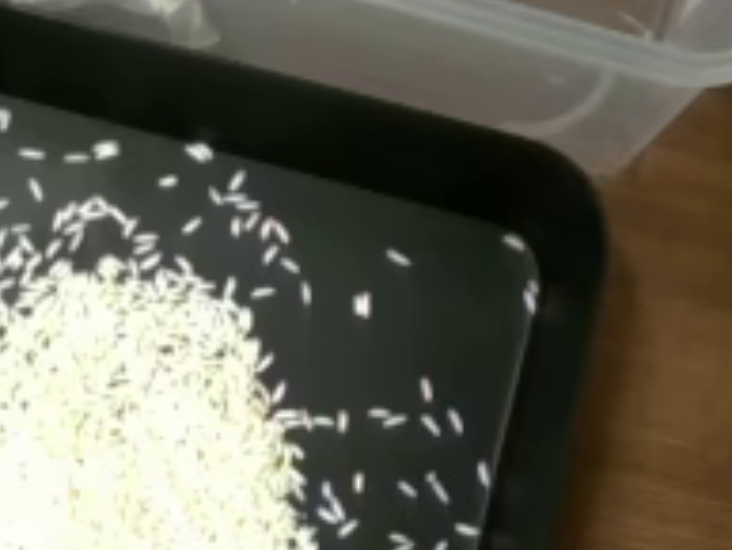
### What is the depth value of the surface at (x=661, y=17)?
37.2 centimetres.

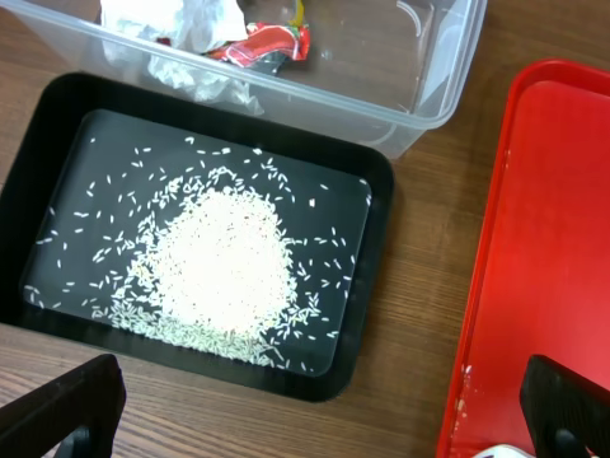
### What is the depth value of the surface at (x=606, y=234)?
34.1 centimetres.

